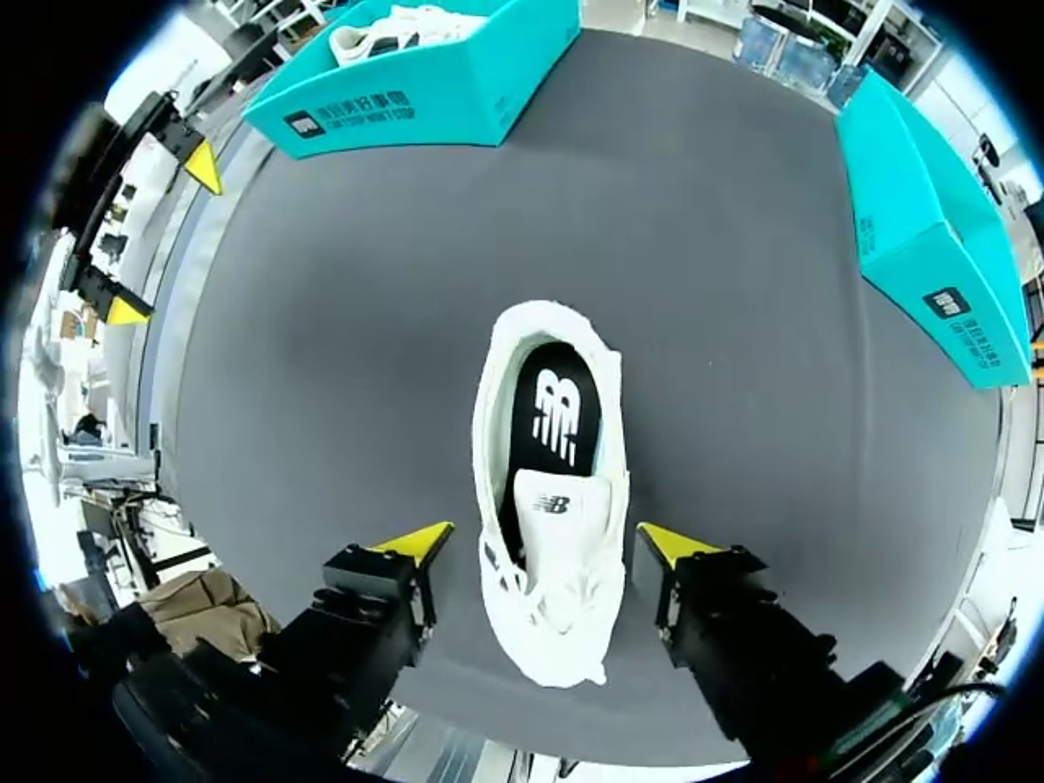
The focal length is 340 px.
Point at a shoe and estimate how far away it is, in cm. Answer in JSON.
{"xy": [548, 460], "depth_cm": 21.4}
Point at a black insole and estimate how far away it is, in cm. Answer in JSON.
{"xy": [557, 408], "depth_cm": 21.1}
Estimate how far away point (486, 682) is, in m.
0.26
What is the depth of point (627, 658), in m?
0.25
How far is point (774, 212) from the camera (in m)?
0.24
